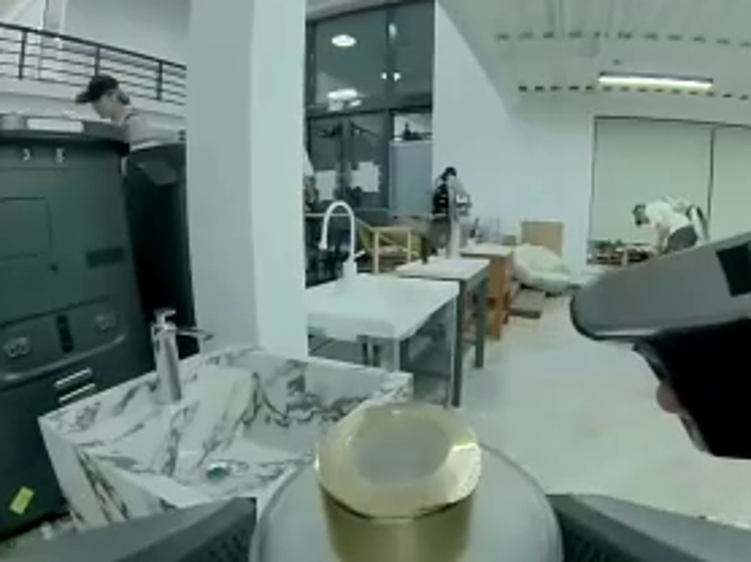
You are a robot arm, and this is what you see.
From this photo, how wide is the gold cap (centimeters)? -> Just about 2.9 cm.
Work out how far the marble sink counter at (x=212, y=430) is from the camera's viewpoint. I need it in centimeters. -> 73.8 cm, roughly.
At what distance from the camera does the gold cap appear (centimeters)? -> Its depth is about 6.5 cm.
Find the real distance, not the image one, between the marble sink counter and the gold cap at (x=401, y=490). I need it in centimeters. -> Estimated: 80.5 cm.
